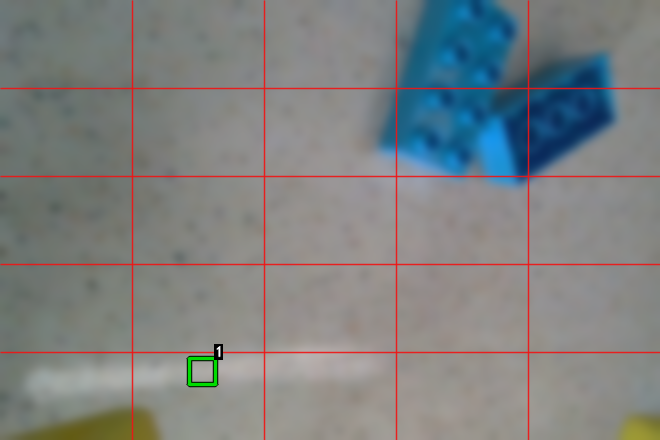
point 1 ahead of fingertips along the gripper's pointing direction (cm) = 6.9
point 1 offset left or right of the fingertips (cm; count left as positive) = 7.0
